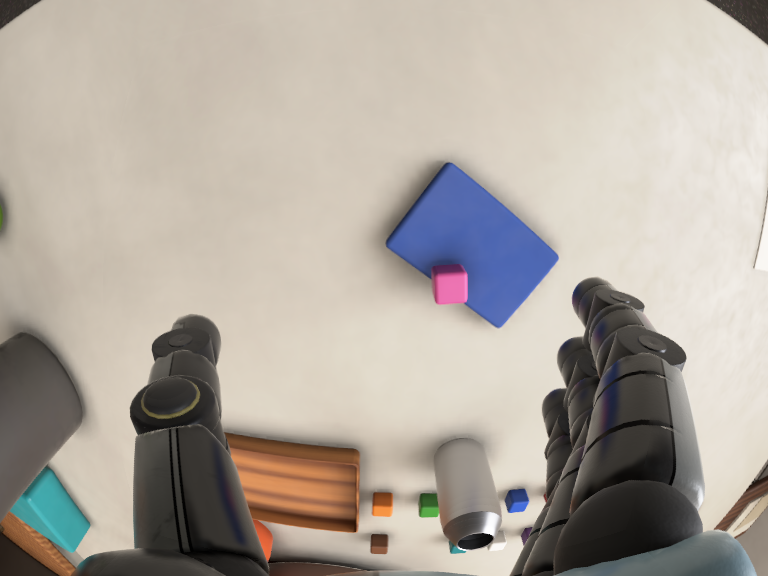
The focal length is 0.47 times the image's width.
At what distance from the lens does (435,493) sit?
47.2cm

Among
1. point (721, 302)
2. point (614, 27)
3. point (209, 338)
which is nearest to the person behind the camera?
point (209, 338)

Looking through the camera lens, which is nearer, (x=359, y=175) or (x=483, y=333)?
(x=359, y=175)

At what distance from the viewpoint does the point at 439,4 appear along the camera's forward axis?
10.34 inches

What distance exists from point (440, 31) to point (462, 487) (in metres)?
0.474

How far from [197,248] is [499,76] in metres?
0.356

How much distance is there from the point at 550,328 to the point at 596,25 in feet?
1.130

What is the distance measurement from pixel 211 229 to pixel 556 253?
35.7cm

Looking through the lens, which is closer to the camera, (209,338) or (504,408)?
(209,338)

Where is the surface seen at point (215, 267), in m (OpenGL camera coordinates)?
(-0.183, 0.022, -0.359)

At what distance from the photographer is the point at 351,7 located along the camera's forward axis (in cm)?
26.6

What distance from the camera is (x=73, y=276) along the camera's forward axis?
14.45 inches

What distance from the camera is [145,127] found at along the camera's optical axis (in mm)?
304

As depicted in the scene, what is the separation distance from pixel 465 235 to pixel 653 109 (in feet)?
0.894

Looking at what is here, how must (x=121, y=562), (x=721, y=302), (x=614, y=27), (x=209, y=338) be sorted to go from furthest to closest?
(x=721, y=302) > (x=614, y=27) > (x=209, y=338) > (x=121, y=562)

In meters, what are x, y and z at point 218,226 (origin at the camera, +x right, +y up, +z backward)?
(-0.173, 0.064, -0.343)

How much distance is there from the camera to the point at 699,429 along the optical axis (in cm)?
44.7

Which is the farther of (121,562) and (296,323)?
(296,323)

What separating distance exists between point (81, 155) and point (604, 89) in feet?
1.993

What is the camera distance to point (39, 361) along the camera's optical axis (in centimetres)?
37.4

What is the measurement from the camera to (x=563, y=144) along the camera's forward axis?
1.005 feet

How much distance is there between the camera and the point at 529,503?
0.490 meters

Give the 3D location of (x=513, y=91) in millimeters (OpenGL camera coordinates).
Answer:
(124, 188, -291)
